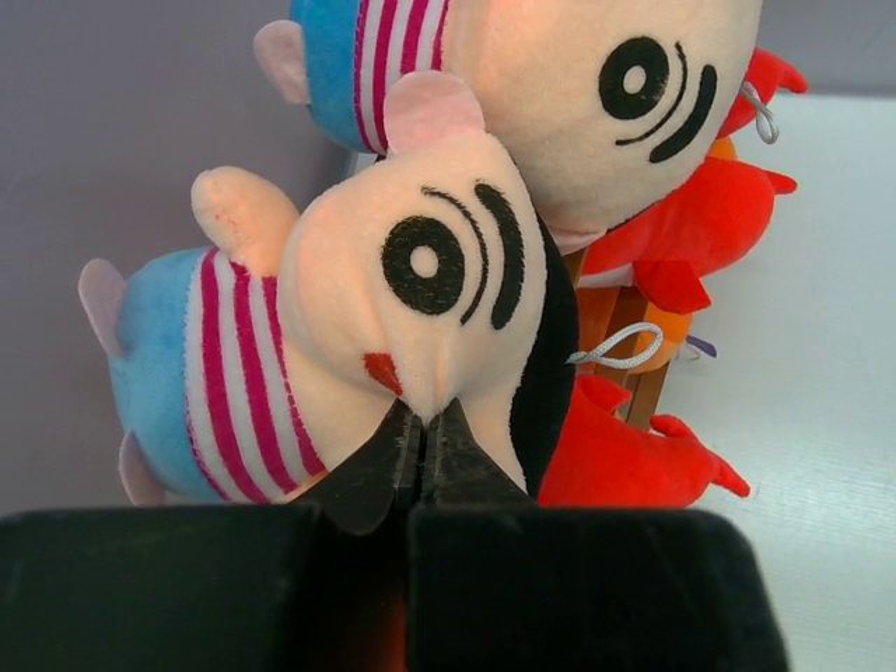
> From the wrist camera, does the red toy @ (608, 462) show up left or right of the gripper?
right
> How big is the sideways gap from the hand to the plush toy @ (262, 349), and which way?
left by 1.8 inches
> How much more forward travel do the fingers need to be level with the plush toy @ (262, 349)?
0.4 inches
